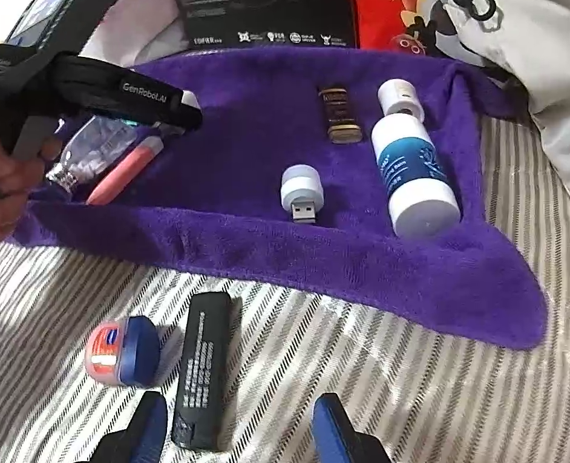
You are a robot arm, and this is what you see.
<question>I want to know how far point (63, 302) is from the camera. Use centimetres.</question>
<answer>Around 20.6 cm</answer>
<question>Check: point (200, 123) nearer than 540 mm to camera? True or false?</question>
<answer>True</answer>
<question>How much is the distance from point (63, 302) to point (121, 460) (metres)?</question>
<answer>Around 0.177 m</answer>
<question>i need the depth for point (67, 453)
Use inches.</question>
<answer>Around 5.6 in</answer>
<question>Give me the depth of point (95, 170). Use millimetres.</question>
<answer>Around 270 mm</answer>
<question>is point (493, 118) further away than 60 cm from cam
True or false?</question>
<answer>False</answer>
